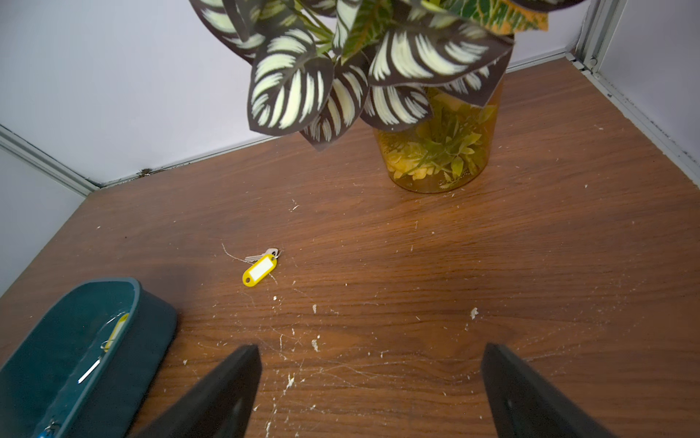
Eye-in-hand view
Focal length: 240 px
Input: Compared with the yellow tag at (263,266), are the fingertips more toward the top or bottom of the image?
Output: The fingertips are nearer the bottom of the image than the yellow tag at (263,266).
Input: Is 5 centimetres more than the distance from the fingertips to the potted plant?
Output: no
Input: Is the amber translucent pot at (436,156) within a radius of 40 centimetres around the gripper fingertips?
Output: yes
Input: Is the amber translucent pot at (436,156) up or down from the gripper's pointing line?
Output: It's up.
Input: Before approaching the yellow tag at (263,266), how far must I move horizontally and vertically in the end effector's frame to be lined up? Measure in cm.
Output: Shift 13.9 centimetres to the left and 11.1 centimetres down.
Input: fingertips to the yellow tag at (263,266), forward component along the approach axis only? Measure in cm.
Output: About 20.6 centimetres.
